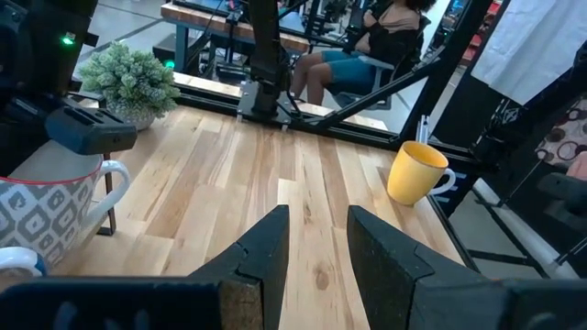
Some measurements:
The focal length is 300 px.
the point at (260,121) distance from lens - 694 millimeters
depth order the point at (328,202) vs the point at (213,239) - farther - The point at (328,202)
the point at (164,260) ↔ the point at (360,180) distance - 401 millimeters
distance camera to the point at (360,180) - 615 millimeters
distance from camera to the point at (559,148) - 2048 millimeters
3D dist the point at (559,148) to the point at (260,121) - 2353 millimeters
